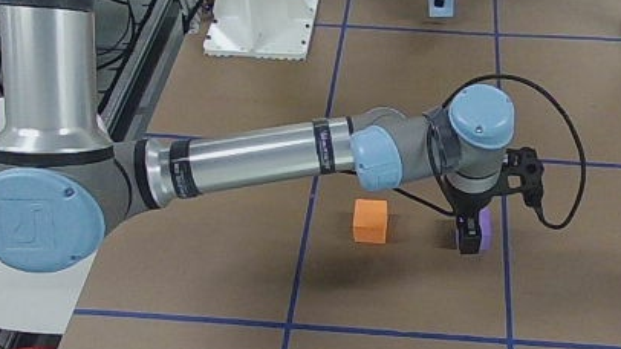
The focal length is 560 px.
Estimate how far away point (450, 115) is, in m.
0.662
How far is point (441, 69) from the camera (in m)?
1.391
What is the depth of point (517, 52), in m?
1.428
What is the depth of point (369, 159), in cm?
64.3
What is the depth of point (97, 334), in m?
1.011
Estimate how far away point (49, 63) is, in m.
0.562
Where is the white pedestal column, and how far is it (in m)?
(257, 9), 1.364 m
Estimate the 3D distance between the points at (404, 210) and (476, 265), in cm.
18.4
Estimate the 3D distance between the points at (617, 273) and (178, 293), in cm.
83.3
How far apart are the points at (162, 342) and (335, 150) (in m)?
0.532
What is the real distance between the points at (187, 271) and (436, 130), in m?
0.667
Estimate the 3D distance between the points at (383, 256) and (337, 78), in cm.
48.4
